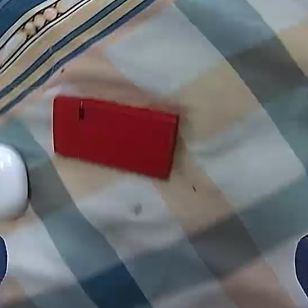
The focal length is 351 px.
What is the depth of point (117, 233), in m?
0.19
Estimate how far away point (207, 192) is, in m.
0.18
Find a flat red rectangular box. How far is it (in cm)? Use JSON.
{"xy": [116, 136], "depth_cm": 18.0}
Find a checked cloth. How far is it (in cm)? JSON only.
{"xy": [266, 203], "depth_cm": 17.0}
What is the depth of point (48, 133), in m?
0.19
